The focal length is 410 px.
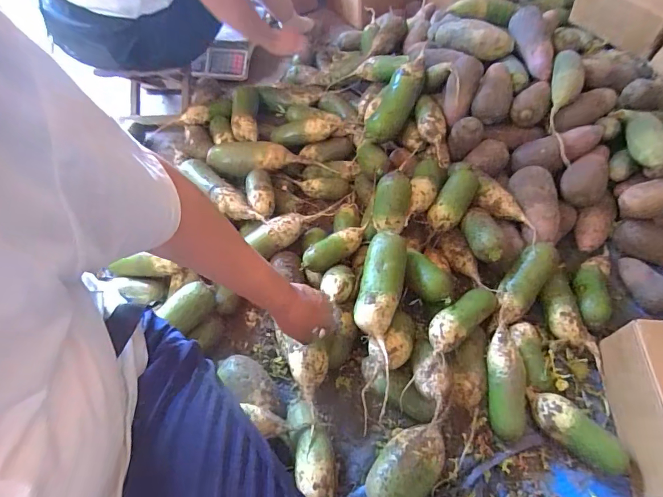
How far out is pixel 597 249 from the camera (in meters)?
0.794

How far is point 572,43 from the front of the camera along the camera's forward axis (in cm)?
92.2

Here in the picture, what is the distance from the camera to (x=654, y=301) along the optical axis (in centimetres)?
71.6

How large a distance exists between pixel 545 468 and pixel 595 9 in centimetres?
110.0

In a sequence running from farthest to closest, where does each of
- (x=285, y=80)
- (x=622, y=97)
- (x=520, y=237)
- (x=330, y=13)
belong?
(x=330, y=13)
(x=285, y=80)
(x=622, y=97)
(x=520, y=237)

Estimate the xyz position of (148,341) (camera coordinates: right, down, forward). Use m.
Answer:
(-0.171, 0.087, 0.381)

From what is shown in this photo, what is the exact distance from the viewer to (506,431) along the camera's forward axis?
621 millimetres

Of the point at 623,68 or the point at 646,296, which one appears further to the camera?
the point at 623,68

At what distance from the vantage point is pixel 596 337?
2.244 feet

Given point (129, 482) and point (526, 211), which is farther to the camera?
point (526, 211)

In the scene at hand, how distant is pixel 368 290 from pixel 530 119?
0.522 m

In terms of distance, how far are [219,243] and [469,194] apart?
0.584 m

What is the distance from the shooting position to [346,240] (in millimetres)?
762

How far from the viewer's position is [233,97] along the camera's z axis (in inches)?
46.25

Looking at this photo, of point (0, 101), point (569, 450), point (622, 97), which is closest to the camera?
point (0, 101)

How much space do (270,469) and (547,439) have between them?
20.79 inches

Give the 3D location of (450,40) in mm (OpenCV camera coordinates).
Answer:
(289, -504, 984)

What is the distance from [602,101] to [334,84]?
2.072ft

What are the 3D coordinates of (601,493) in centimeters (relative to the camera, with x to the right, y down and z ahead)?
(38.9, 35.2, 58.5)

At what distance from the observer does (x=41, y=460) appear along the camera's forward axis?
0.180m

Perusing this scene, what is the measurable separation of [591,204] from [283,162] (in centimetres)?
62.3

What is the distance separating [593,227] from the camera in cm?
79.2
